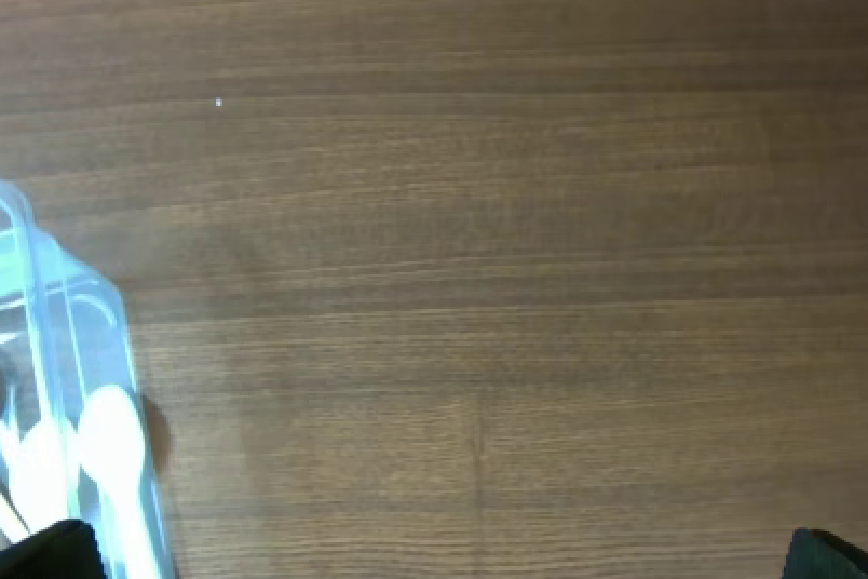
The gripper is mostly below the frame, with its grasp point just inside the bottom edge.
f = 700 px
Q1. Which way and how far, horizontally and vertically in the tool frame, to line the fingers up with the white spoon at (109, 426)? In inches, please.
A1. Shift 6.5 in left and 5.0 in down.

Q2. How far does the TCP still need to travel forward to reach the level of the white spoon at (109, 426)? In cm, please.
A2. 21.3 cm ahead.

